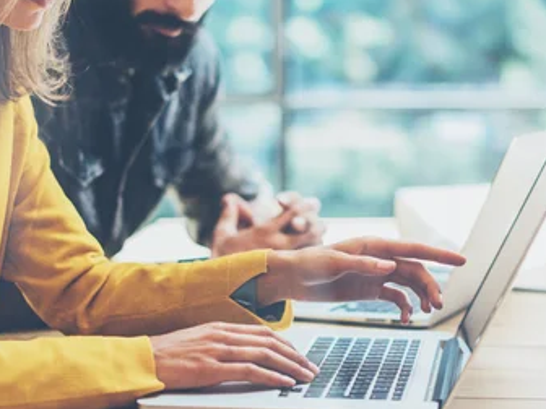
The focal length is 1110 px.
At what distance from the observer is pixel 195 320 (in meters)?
1.24

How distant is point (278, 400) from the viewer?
3.21 ft

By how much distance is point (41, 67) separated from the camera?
133 cm

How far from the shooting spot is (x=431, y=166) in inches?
160

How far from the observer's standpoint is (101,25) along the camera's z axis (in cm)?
167

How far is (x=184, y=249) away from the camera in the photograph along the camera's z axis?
198 centimetres

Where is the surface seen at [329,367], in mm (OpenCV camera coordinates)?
(56, 163, 1101)

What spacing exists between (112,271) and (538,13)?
3.02 metres

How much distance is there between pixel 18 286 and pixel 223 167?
0.73 meters

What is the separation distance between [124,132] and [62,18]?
0.26 metres

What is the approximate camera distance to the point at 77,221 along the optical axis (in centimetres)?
134

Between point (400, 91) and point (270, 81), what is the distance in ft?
1.59

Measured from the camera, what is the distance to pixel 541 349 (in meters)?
1.22

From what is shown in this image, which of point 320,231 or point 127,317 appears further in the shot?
point 320,231

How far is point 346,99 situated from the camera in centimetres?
405

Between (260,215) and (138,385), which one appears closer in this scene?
(138,385)

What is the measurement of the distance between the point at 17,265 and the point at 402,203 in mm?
928

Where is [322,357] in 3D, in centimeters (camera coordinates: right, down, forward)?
(5, 16, 114)

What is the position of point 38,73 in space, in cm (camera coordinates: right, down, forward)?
(-28, -16, 132)

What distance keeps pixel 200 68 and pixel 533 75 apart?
2334 millimetres

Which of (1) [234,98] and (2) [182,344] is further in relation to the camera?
(1) [234,98]

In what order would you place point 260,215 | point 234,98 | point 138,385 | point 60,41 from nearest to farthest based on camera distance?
point 138,385 → point 60,41 → point 260,215 → point 234,98

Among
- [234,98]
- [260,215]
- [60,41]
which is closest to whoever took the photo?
[60,41]
